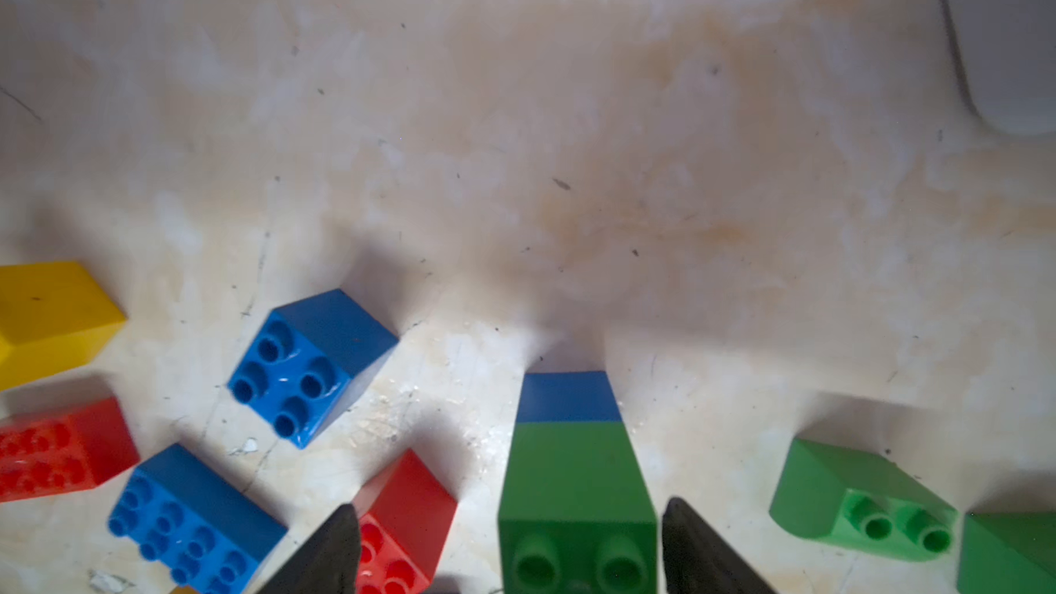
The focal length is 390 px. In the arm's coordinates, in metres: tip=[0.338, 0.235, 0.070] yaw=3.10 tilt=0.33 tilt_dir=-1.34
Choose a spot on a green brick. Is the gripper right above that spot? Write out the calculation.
Green brick: at (575, 490)
Where the gripper would land: (505, 531)
Error right in the picture ≈ 0.015 m
Error up in the picture ≈ 0.017 m
Picture right, in the arm's axes = (cos(yaw), sin(yaw)) = (cos(3.10), sin(3.10)) = (-0.999, 0.042)
Picture up, in the arm's axes = (-sin(yaw), cos(yaw)) = (-0.042, -0.999)
Move = error right · picture right + error up · picture up = 0.015 · (-0.999, 0.042) + 0.017 · (-0.042, -0.999) = (-0.016, -0.016) m
Goal = tip + move = (0.338, 0.235) + (-0.016, -0.016) = (0.322, 0.219) m
Distance to move = √((-0.016)² + (-0.016)²) = 0.023 m
Lined up (within 0.02 m)? 0.023 ≥ 0.02, so no
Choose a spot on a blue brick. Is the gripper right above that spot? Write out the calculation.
Blue brick: at (566, 398)
Where the gripper would land: (505, 531)
Error right in the picture ≈ 0.016 m
Error up in the picture ≈ 0.020 m
Picture right, in the arm's axes = (cos(yaw), sin(yaw)) = (cos(3.10), sin(3.10)) = (-0.999, 0.042)
Picture up, in the arm's axes = (-sin(yaw), cos(yaw)) = (-0.042, -0.999)
Move = error right · picture right + error up · picture up = 0.016 · (-0.999, 0.042) + 0.020 · (-0.042, -0.999) = (-0.017, -0.019) m
Goal = tip + move = (0.338, 0.235) + (-0.017, -0.019) = (0.321, 0.216) m
Distance to move = √((-0.017)² + (-0.019)²) = 0.025 m
Lined up (within 0.02 m)? 0.025 ≥ 0.02, so no
